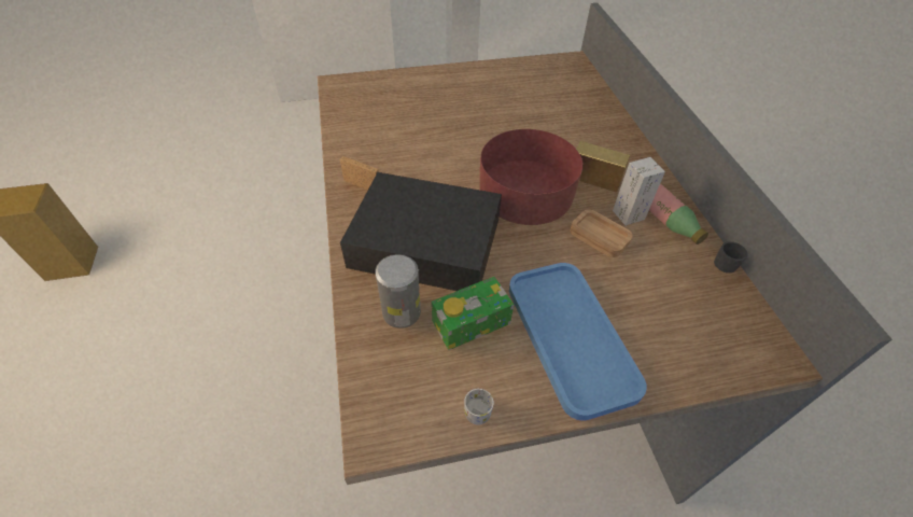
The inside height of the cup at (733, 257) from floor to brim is 1.4 inches.
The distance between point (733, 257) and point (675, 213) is 5.3 inches.
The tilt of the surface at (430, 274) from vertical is 0°.
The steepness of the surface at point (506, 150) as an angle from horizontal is 88°.
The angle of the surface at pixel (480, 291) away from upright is 90°.
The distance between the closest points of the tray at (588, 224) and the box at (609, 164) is 3.8 inches.
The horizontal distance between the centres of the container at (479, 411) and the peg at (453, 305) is 6.0 inches.
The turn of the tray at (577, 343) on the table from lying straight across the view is 73°.
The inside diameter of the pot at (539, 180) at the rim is 8.0 inches.
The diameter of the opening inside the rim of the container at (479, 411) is 1.6 inches.
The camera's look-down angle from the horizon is 50°.
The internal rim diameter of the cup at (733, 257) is 1.6 inches.
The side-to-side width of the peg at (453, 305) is 1.3 inches.
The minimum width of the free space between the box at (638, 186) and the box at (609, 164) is 1.7 inches.
